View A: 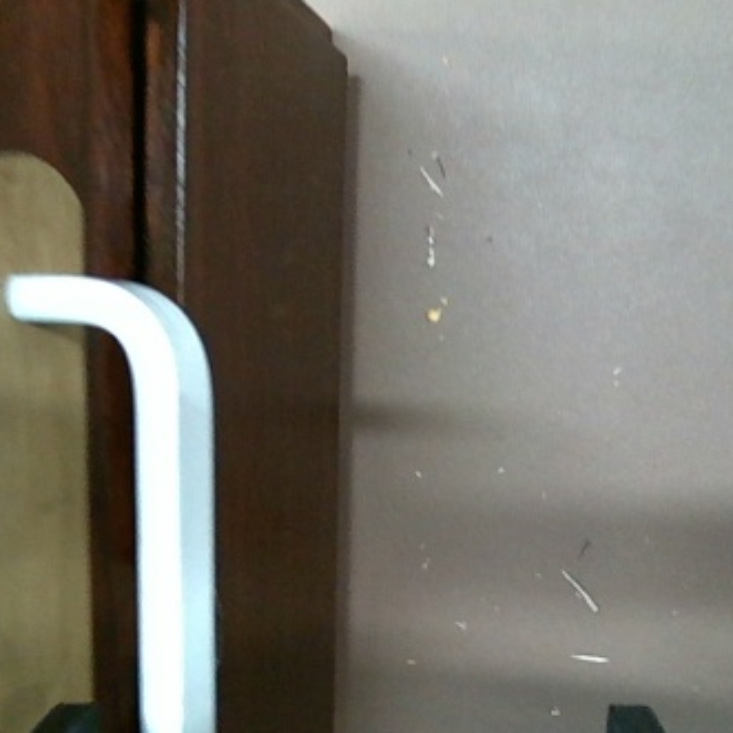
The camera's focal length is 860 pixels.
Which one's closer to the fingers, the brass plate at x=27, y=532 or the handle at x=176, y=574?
handle
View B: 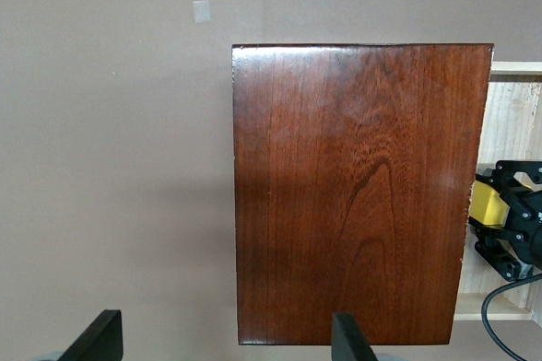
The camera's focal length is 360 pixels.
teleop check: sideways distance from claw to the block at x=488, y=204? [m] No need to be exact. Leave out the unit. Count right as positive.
+0.29
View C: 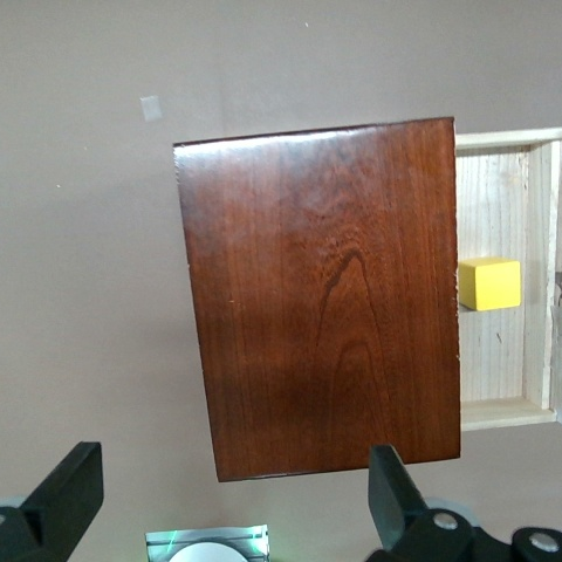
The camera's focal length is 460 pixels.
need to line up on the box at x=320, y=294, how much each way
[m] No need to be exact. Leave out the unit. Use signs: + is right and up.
+0.06, +0.03
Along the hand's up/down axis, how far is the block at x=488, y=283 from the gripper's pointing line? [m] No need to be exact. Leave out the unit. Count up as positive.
+0.04
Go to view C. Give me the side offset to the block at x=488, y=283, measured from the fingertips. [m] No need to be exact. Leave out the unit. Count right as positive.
+0.25
